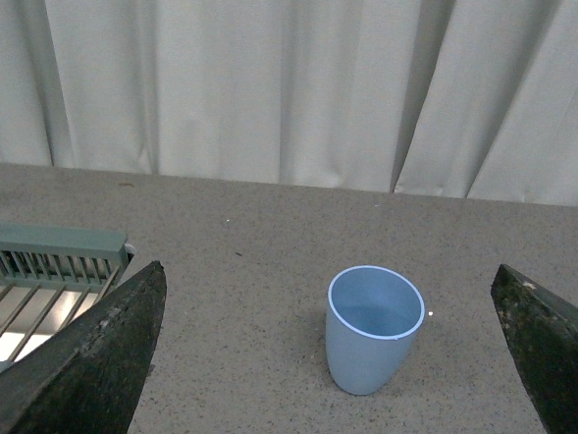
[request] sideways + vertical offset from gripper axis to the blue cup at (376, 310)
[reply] 74 millimeters right, 207 millimeters down.
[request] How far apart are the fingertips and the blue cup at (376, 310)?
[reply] 295 millimeters.
